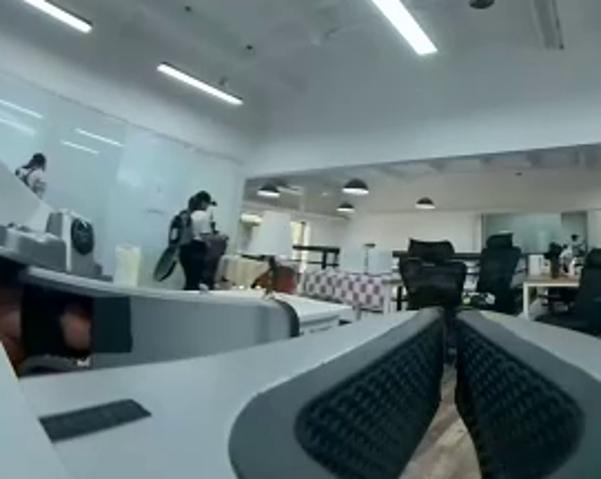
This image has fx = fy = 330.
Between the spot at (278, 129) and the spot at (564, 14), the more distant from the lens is the spot at (278, 129).
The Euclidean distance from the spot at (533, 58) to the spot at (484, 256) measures two hundred forty-two centimetres.
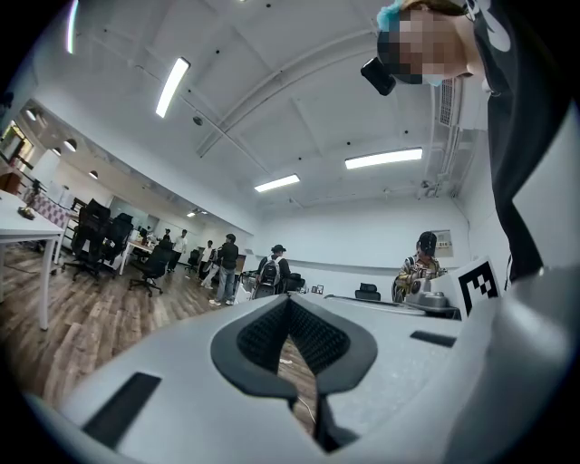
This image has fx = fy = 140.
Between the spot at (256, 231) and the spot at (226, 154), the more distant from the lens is the spot at (256, 231).
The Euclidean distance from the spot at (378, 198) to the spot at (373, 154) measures one hundred sixty-two centimetres.
